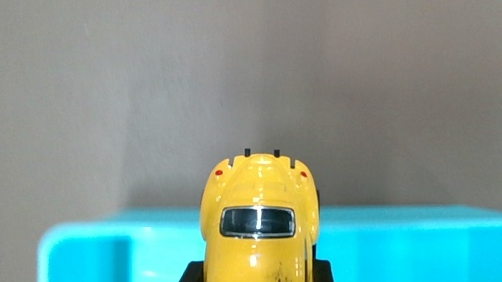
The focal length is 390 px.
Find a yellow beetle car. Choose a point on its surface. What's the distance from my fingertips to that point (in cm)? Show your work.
Where the fingertips would meet: pixel (257, 281), depth ≈ 16.4 cm
Yellow beetle car: pixel (260, 201), depth ≈ 13.9 cm
Ahead = object depth - fingertip depth = 13.9 - 16.4 = -2.5 cm
Right of the fingertips ≈ 0.3 cm
Down from the fingertips ≈ -3.8 cm
Total distance = √(ahead² + right² + down²) = √((-2.5)² + 0.3² + (-3.8)²) = 4.6 cm
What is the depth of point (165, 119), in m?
0.31
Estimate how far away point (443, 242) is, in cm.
34.3
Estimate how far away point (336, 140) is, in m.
0.33
